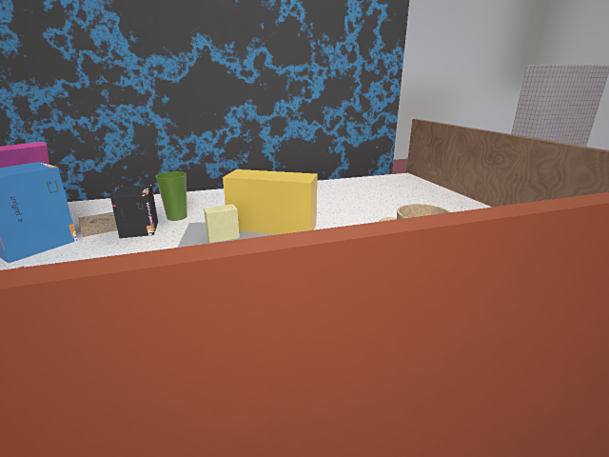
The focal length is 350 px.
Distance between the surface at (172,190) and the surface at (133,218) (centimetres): 11.0
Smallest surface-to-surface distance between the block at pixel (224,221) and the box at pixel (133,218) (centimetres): 11.7
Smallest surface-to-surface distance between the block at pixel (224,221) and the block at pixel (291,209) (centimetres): 0.8
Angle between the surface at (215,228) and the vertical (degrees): 0
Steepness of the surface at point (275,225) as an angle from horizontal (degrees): 90
